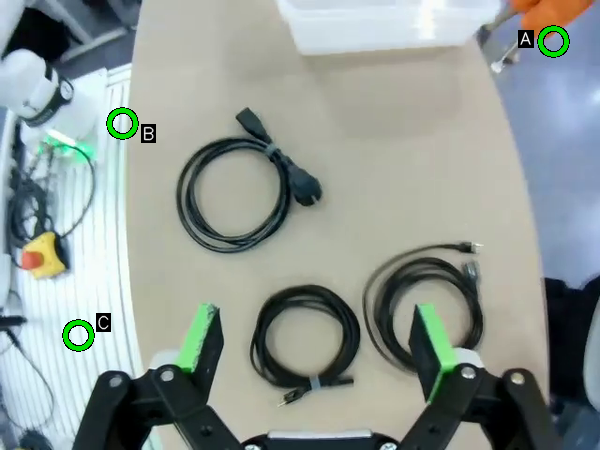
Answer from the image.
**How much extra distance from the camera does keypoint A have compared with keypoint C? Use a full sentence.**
The offset in depth of keypoint A relative to keypoint C is 91.5cm.

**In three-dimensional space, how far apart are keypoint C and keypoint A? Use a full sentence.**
The distance from keypoint C to keypoint A is 270.3cm.

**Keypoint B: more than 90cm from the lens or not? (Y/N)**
N.

